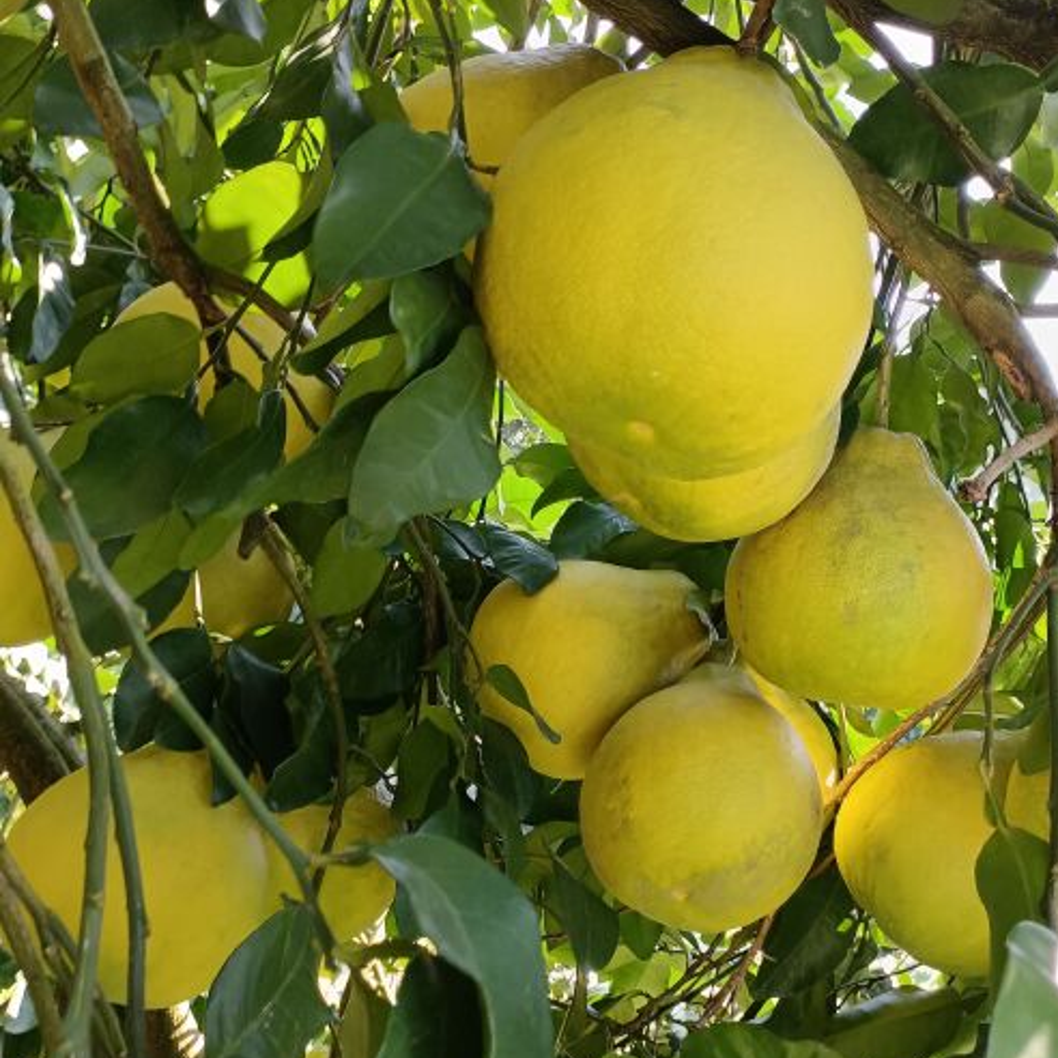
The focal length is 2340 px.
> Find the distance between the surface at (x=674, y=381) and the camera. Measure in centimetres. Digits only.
93.6
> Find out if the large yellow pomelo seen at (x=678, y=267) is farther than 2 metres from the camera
No.
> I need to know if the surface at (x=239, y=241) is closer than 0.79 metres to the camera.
No.
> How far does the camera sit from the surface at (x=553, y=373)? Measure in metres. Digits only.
0.960
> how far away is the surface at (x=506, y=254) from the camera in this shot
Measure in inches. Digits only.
37.9
